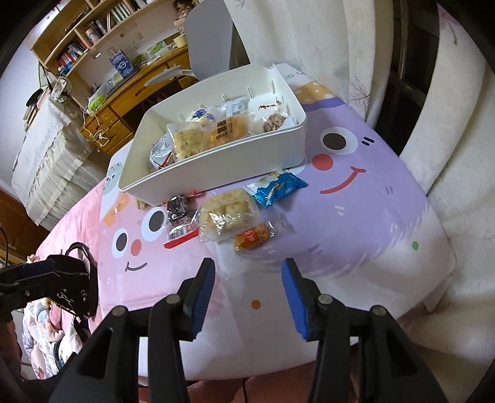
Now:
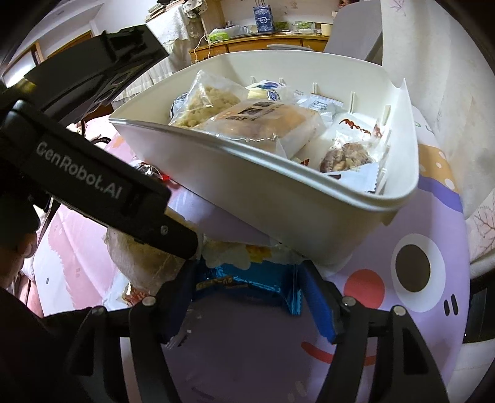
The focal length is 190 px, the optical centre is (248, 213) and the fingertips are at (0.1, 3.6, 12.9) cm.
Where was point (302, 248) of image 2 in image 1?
[286, 165]
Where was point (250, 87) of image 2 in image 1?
[189, 120]
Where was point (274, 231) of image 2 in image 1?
[271, 166]
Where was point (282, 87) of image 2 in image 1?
[209, 108]
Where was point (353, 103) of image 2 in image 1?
[251, 92]
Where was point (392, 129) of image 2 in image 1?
[282, 94]
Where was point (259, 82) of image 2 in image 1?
[191, 114]
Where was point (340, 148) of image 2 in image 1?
[267, 120]
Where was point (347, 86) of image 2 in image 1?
[242, 84]
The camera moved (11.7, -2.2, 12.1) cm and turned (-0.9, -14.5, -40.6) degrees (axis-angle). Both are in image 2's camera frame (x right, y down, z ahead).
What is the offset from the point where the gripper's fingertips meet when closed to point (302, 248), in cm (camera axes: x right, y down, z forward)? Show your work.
Match in image 1: (286, 165)
Lens distortion: too large to triangulate
Depth by eye ≈ 11.6 cm
Right of the camera = (x - centre x) × depth / focal length = (302 - 248) × 11.6 / 190 = 3.3 cm
Down from the camera = (y - centre y) × depth / focal length = (248 - 213) × 11.6 / 190 = 2.1 cm
From the fingertips = (right, down, depth) - fingertips = (3.3, 2.1, 11.6) - (0.1, 3.6, 12.9) = (3.2, -1.5, -1.3) cm
Between the fingers? maybe
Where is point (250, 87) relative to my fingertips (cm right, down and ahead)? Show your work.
Match in image 1: (189, 120)
Lens distortion: significant, but it mostly cancels in the depth
Without the rotation = (189, 120) rotated by (0.9, 14.5, 40.6) degrees = (310, 117)
Disparity in x = 310 - 250 = 60 px
Pixels from centre = 310 - 248 = 62 px
Depth = (focal length × move right - pixels from centre × move ahead) / disparity = (190 × 11.7 - 62 × 12.1) / 60 = (2223 - 750.2) / 60 = 1472.8 / 60 = 24.5 cm
Right of the camera ≈ 0.3 cm
Down from the camera ≈ -19.4 cm
From the fingertips = (right, down, depth) - fingertips = (0.3, -19.4, 24.5) - (0.1, 3.6, 12.9) = (0.2, -23.0, 11.6) cm
Between the fingers? no
